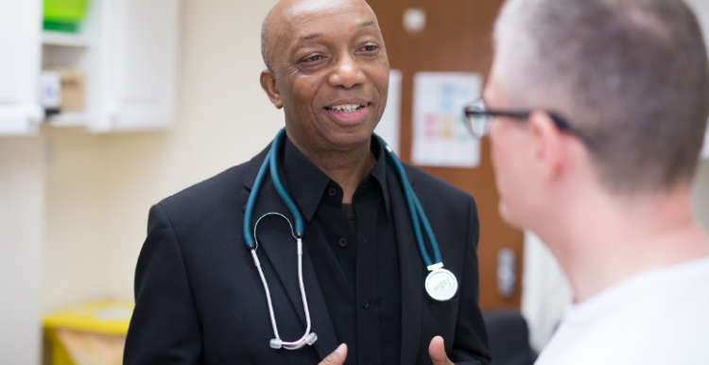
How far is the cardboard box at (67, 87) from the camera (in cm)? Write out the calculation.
Opposite edges: (69, 68), (69, 111)
True size ≈ 17.5 cm
Size in the image = 111 - 68 = 43 px
Focal length ≈ 640 px
Distance from the camera = focal length · true size / size in the image = 640 · 17.5 / 43 = 260.5 cm
